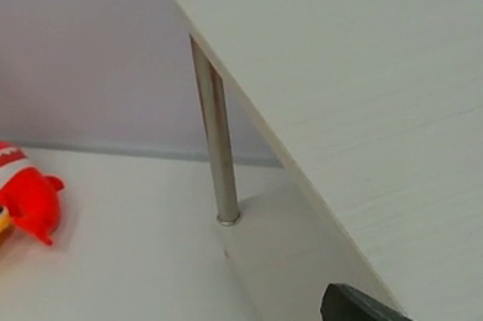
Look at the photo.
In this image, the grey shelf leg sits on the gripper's right.
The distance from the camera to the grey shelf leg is 554 mm.
